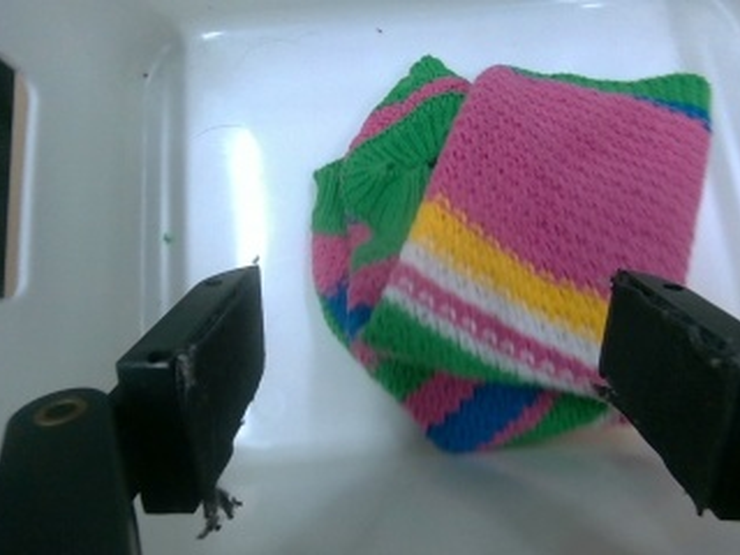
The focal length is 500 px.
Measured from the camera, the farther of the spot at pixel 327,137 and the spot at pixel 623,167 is the spot at pixel 327,137.
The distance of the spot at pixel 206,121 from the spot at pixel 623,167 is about 16 cm.
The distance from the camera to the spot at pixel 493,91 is 18 cm.
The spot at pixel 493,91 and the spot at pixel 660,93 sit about 6 cm from each other.
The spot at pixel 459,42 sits 21 cm from the camera.
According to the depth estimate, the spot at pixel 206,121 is 21 cm from the camera.
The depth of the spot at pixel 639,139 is 18 cm.
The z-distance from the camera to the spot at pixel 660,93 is 19 cm.
